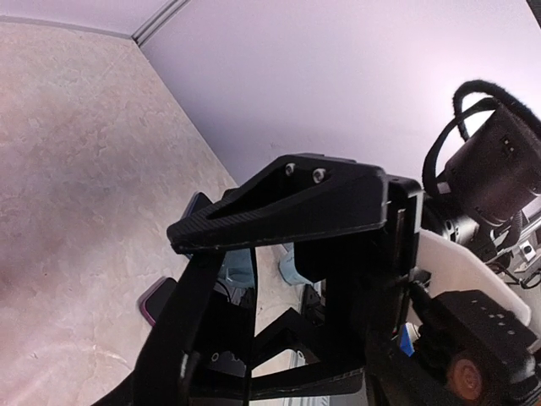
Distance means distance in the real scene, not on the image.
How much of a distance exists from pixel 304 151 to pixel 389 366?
0.658m

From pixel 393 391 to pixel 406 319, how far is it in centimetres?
6.7

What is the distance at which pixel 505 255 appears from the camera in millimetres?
695

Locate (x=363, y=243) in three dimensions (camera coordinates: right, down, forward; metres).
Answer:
(0.044, 0.019, 0.136)

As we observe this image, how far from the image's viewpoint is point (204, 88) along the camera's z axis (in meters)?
0.694

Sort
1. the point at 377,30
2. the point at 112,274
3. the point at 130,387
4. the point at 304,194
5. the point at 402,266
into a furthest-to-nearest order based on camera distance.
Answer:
the point at 377,30
the point at 112,274
the point at 402,266
the point at 304,194
the point at 130,387

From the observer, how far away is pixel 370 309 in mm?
128

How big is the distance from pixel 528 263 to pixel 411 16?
0.747 meters

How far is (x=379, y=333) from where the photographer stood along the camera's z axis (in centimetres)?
9.0

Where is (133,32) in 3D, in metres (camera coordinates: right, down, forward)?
(-0.353, -0.436, 0.619)

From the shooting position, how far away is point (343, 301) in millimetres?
149

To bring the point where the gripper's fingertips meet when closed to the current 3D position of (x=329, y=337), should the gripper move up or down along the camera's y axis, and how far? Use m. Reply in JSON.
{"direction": "down", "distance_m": 0.024}

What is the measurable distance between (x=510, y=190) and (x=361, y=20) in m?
0.615

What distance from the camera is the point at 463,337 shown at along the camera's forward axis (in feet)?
0.243

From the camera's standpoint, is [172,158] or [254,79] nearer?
[172,158]

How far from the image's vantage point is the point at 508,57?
52.8 cm

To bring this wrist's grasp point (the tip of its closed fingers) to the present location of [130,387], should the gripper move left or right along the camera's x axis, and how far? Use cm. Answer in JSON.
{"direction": "left", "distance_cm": 3.7}

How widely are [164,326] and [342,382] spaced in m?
0.100

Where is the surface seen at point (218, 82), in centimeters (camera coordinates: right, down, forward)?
(-13.0, -29.7, 68.5)

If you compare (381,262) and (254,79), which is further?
(254,79)

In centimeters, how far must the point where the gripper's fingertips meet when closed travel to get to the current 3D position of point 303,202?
5.2

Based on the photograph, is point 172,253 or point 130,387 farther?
point 172,253

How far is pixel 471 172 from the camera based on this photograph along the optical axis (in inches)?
6.04

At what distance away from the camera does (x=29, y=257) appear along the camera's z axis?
0.651ft

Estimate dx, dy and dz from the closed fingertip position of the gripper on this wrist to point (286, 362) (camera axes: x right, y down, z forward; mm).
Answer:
(25, 215, 358)

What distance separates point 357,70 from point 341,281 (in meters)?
0.609

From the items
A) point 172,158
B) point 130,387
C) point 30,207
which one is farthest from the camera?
point 172,158
